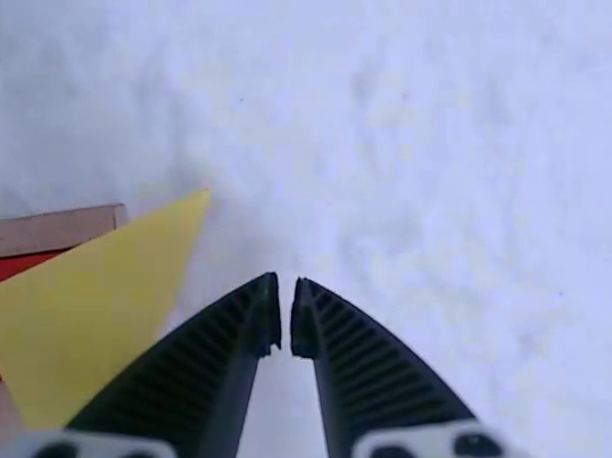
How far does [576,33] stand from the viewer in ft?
0.442

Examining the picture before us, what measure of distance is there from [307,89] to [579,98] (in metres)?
0.073

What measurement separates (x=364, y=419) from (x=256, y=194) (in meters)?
0.072

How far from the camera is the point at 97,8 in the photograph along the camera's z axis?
5.28 inches

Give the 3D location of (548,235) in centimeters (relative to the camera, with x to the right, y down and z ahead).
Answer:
(6.7, 0.2, 14.3)

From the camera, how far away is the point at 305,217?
0.465 feet

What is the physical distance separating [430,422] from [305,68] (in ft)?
0.305

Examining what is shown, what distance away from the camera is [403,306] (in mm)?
146

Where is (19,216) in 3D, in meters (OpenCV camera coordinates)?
(-0.079, -0.003, 0.142)

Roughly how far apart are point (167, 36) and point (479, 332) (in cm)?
11.8

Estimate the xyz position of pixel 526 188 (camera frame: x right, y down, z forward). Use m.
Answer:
(0.061, -0.011, 0.141)

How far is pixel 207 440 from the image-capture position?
0.273 ft

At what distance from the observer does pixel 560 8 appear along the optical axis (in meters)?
0.134

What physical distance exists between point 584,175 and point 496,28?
1.82 inches

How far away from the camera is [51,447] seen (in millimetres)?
76

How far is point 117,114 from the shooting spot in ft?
0.453

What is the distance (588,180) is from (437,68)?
52 millimetres

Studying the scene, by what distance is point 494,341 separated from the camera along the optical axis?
147 millimetres
